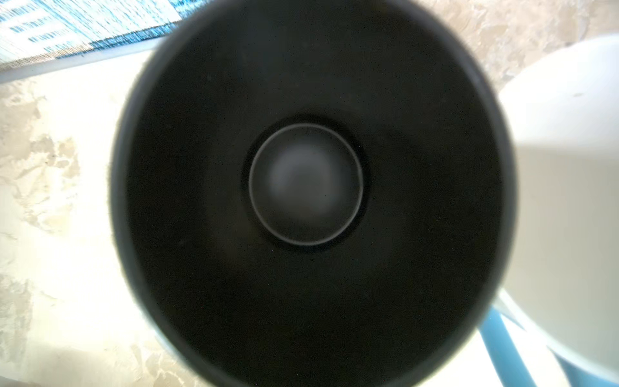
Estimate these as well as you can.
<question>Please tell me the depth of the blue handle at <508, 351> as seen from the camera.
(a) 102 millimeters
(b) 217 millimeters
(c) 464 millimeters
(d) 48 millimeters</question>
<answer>(a)</answer>
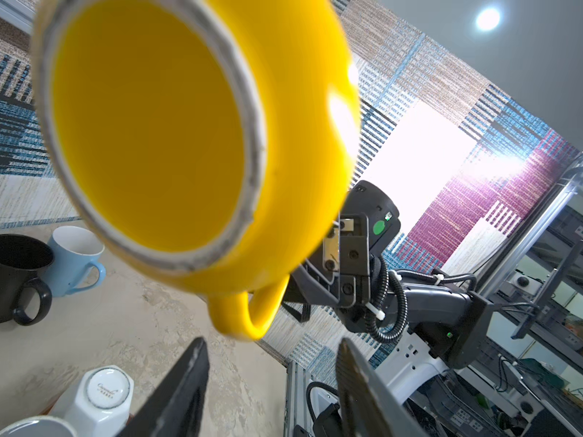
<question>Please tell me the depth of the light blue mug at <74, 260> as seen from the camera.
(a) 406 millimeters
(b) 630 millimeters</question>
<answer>(a)</answer>
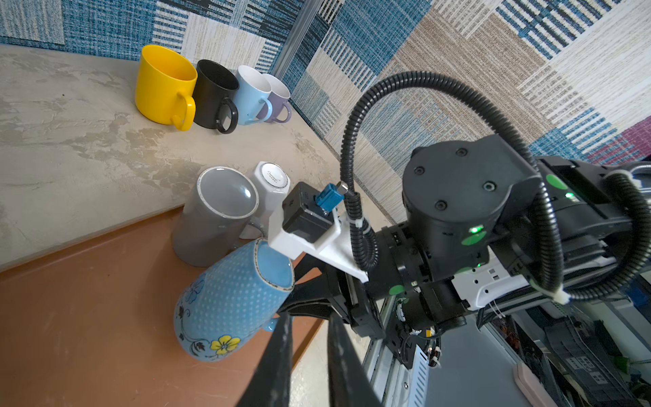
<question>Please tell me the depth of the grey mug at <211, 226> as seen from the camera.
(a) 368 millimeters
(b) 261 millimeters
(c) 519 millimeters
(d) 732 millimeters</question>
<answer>(b)</answer>
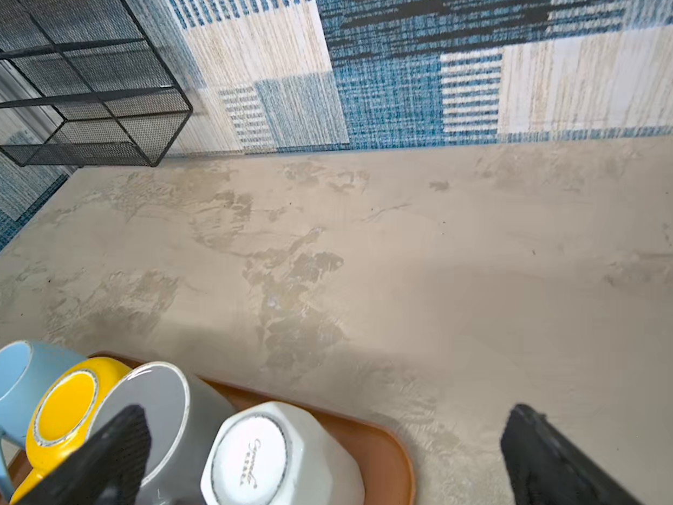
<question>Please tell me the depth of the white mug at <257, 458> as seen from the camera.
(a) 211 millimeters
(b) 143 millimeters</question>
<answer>(a)</answer>
